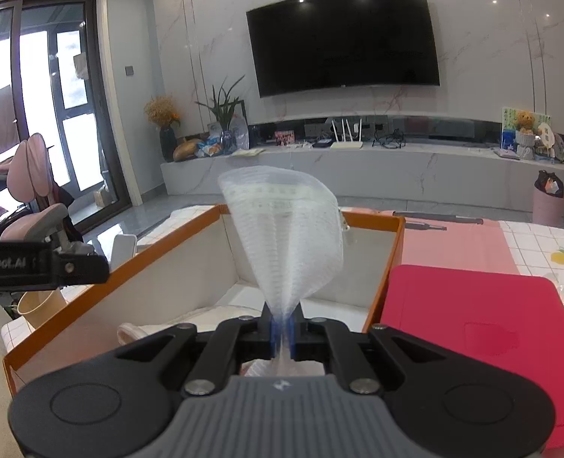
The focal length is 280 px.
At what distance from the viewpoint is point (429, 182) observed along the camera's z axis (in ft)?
4.641

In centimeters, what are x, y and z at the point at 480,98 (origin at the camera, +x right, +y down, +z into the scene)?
(119.4, -80.3, 124.6)

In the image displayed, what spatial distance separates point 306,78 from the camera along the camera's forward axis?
1605 mm

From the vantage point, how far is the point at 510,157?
45.34 inches

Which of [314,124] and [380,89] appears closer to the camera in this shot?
[380,89]

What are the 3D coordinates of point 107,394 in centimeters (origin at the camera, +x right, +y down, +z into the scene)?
(-4.0, 3.8, 4.7)

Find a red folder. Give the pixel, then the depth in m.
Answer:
(475, 324), 0.106 m

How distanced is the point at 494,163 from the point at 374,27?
40.25 inches

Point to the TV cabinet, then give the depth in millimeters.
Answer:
[362, 166], 1560 millimeters

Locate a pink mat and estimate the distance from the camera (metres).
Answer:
[456,245], 0.360 metres

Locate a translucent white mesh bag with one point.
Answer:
(287, 234)

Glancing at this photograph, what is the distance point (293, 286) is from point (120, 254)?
1.269 feet

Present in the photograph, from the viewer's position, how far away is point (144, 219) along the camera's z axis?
196.5 centimetres

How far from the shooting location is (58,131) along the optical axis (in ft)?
6.845

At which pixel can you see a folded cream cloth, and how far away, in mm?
(197, 316), 294 mm

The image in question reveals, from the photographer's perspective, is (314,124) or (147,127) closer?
(314,124)

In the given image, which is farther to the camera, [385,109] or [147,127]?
[147,127]

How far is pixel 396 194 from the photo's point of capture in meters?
1.538

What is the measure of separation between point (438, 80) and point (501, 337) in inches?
65.74

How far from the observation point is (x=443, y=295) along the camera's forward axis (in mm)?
129

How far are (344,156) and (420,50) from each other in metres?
0.816

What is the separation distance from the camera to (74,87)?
2068 millimetres
